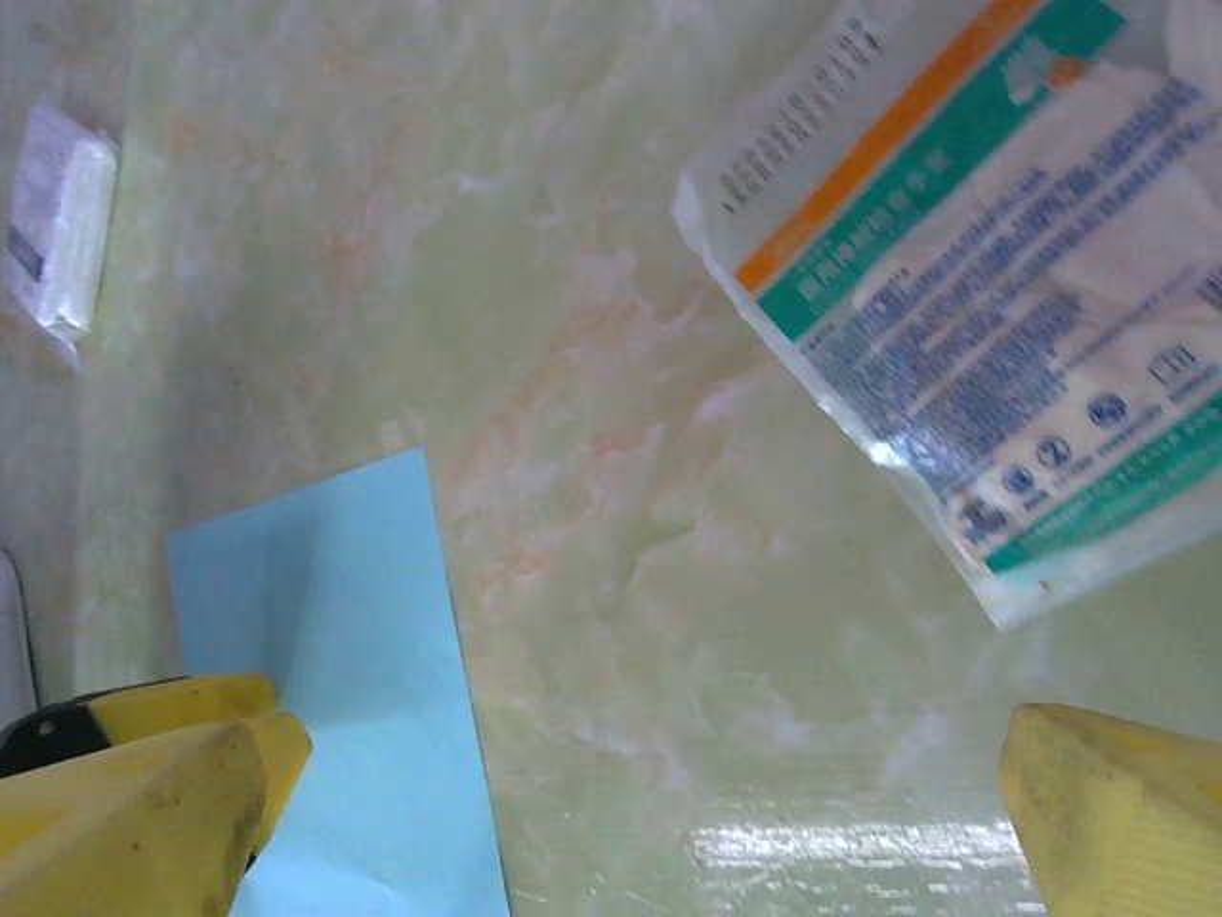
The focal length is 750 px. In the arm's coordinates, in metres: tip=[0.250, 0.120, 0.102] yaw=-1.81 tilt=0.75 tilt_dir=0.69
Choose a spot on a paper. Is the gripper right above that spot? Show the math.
Paper: pixel (316, 587)
Where the gripper would land: (870, 613)
Gap right in the picture ≈ -0.212 m
Gap up in the picture ≈ -0.012 m (as if seen from straight overhead; perspective puts the point's pixel above the landing spot)
Picture right, in the arm's axes = (cos(yaw), sin(yaw)) = (cos(-1.81), sin(-1.81)) = (-0.237, -0.972)
Picture up, in the arm's axes = (-sin(yaw), cos(yaw)) = (0.972, -0.237)
Move = gap right * picture right + gap up * picture up = -0.212 * (-0.237, -0.972) + (-0.012) * (0.972, -0.237) = (0.039, 0.209) m
Goal = tip + move = (0.250, 0.120) + (0.039, 0.209) = (0.289, 0.329) m
Length of the move = sqrt(0.039^2 + 0.209^2) = 0.213 m
Lined up (within 0.02 m)? 0.213 >= 0.02, so no
